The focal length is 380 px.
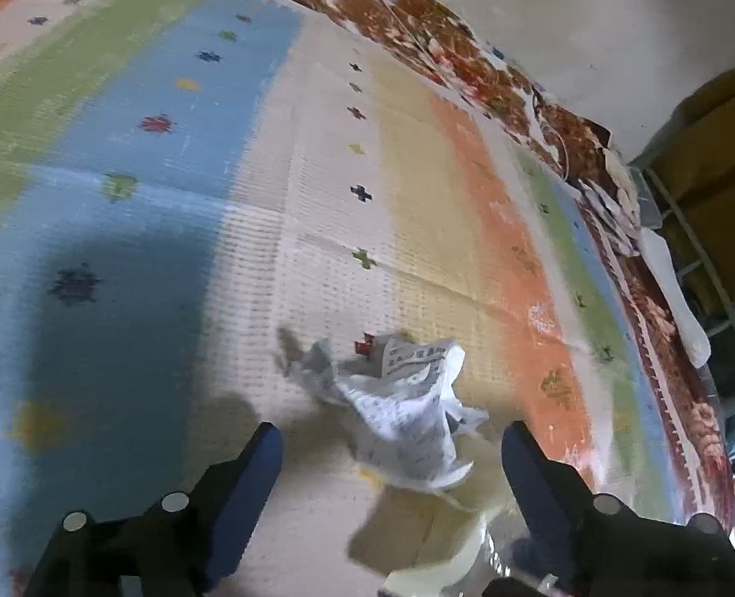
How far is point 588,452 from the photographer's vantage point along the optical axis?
270 millimetres

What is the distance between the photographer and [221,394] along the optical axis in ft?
0.452

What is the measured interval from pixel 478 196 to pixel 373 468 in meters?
0.313

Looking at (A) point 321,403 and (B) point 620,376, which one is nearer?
(A) point 321,403

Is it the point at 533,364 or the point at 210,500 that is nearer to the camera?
the point at 210,500

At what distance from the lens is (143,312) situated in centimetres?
13.5

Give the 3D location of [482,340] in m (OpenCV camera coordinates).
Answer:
(0.079, 0.028, 0.251)

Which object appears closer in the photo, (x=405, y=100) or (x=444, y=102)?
(x=405, y=100)

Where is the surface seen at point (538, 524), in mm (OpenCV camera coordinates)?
(43, 57, 76)

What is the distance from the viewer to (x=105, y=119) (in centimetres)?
16.6

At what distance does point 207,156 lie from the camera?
19.5 cm

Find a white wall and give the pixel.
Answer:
(602,2)

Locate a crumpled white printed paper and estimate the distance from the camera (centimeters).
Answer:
(405, 408), 13.3 centimeters

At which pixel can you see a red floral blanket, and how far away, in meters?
[449, 52], 0.641 meters

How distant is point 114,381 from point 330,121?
0.250 meters

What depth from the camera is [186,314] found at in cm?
14.6

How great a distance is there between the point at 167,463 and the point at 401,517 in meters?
0.104

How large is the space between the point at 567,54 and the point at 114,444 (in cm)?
114.9

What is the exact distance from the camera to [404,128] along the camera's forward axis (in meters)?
0.362

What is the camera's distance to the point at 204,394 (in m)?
0.134
